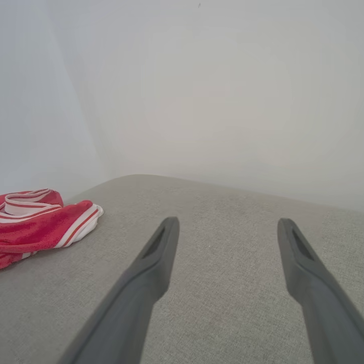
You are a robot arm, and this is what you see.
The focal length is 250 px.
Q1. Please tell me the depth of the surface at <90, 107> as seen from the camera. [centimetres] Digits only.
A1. 89.2

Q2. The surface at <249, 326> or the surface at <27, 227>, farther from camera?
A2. surface at <27, 227>

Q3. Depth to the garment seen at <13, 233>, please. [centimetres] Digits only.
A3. 37.0

